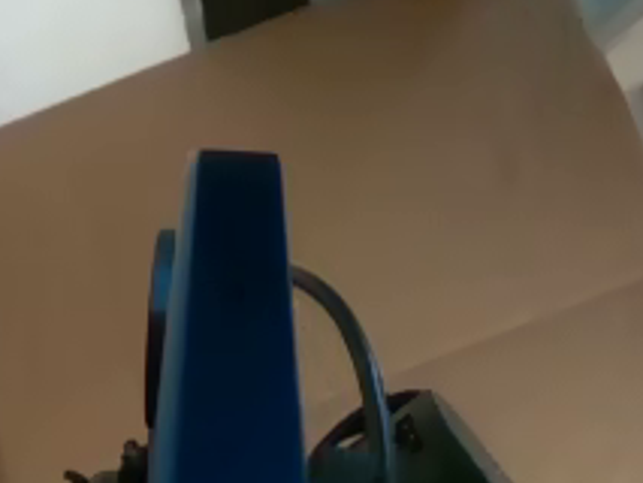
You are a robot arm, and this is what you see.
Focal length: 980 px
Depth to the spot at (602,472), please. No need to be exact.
Depth: 42 inches.
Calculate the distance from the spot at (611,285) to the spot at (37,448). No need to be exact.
It's about 25 inches.
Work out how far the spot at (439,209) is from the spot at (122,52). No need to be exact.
roughly 15 inches
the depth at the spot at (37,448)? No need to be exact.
42 inches, roughly.
